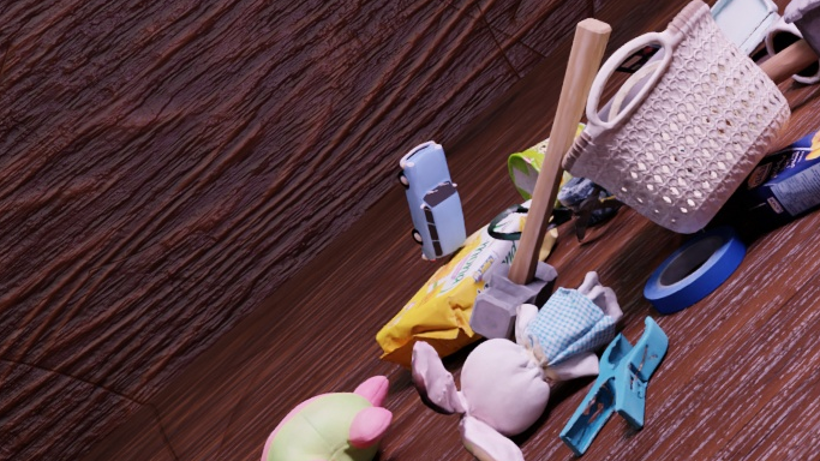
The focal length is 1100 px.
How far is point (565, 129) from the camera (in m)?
1.032
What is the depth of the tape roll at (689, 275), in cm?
91.8
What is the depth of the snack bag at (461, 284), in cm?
128.8
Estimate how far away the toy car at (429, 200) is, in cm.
133.0
